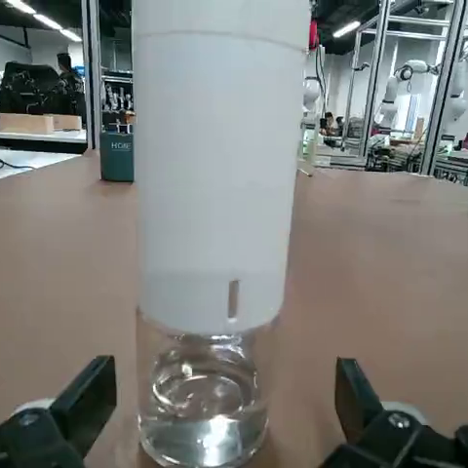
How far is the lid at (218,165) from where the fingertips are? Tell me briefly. The gap from the gripper tips to the lid at (218,165) is around 3.2 in.
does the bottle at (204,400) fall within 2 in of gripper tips Yes
